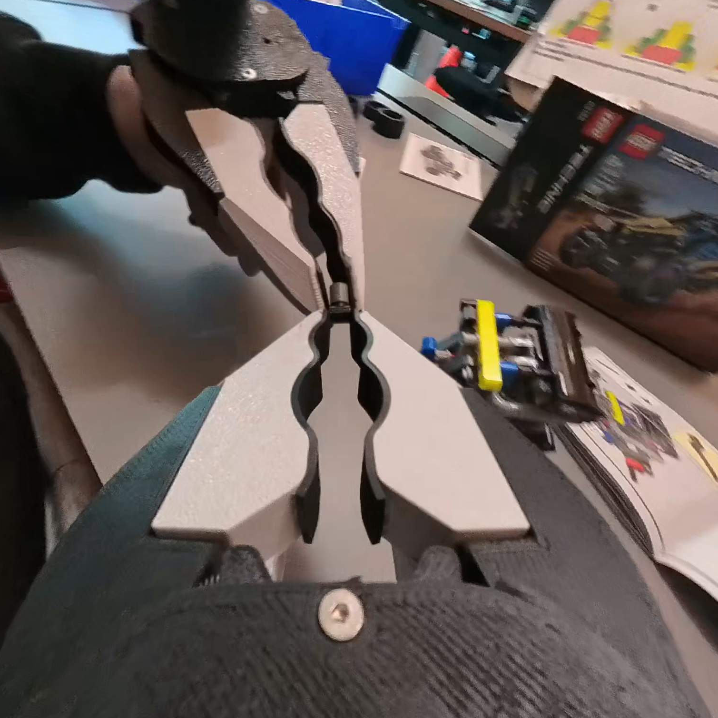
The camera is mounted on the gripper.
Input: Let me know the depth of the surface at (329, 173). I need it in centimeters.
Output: Roughly 16.6 cm
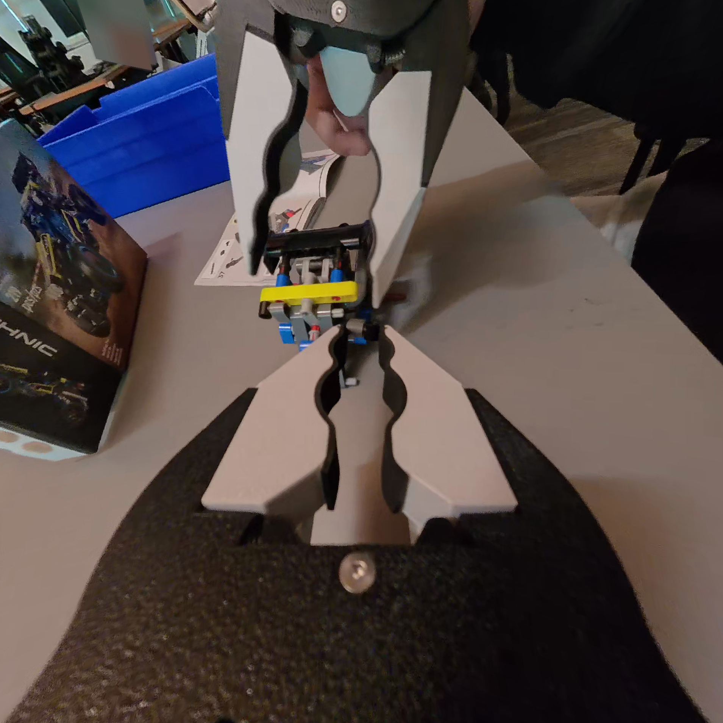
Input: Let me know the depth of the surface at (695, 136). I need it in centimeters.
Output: Roughly 22.6 cm
